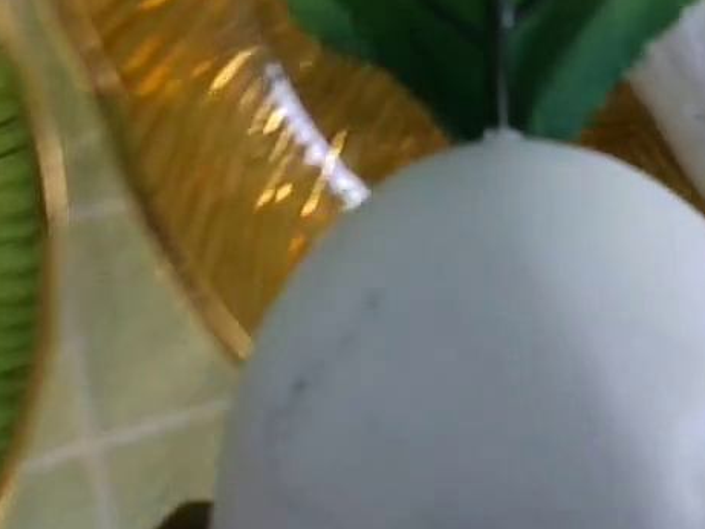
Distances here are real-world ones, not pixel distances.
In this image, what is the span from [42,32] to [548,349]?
135mm

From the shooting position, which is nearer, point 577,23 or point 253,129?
point 577,23

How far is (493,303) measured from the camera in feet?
0.314

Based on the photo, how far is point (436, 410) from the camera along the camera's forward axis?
0.093m

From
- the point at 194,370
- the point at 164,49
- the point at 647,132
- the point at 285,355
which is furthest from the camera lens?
the point at 647,132

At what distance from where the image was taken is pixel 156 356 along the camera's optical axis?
0.830ft

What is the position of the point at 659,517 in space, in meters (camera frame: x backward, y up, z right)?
(-0.089, -0.017, 0.020)

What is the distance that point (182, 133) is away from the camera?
22.6 centimetres

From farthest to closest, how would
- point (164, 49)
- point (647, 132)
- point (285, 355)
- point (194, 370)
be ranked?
point (647, 132) → point (194, 370) → point (164, 49) → point (285, 355)

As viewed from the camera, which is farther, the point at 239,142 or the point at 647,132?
the point at 647,132

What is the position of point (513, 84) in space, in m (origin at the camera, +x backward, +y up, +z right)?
(-0.119, 0.016, 0.014)

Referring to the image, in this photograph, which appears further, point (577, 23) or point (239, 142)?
point (239, 142)

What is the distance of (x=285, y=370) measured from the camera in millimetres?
99

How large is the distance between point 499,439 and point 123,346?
16.7cm

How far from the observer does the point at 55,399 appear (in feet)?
0.805

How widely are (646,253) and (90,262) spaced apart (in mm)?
162

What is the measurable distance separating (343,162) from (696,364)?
169 mm

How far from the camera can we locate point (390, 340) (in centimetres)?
9.6

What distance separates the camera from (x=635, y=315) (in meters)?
0.096

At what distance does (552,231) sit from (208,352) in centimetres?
16.3

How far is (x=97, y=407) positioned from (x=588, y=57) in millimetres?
151

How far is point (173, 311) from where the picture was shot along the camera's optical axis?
25.4cm

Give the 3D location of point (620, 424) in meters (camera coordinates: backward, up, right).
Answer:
(-0.091, -0.011, 0.018)
